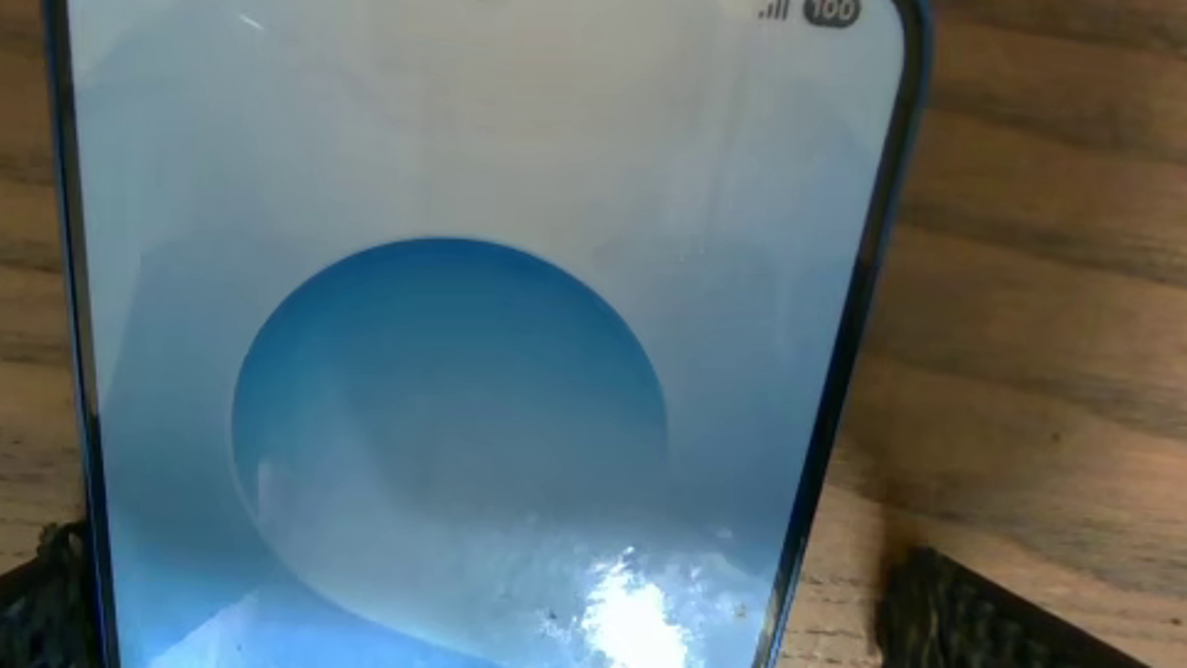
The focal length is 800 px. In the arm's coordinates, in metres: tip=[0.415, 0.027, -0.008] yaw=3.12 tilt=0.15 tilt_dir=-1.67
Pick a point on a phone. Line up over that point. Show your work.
Phone: pixel (481, 144)
Spot straight below the gripper: (492, 599)
Error right in the image ≈ -0.002 m
Error up in the image ≈ 0.054 m
Image right, in the arm's axes = (cos(yaw), sin(yaw)) = (cos(3.12), sin(3.12)) = (-1.000, 0.022)
Image up, in the arm's axes = (-sin(yaw), cos(yaw)) = (-0.022, -1.000)
Move = error right × image right + error up × image up = -0.002 × (-1.000, 0.022) + 0.054 × (-0.022, -1.000) = (0.001, -0.054) m
Target = tip + move = (0.415, 0.027) + (0.001, -0.054) = (0.416, -0.027) m
Length of the move = √(0.001² + (-0.054)²) = 0.054 m
Lined up before moving (within 0.02 m)? 0.054 ≥ 0.02, so no
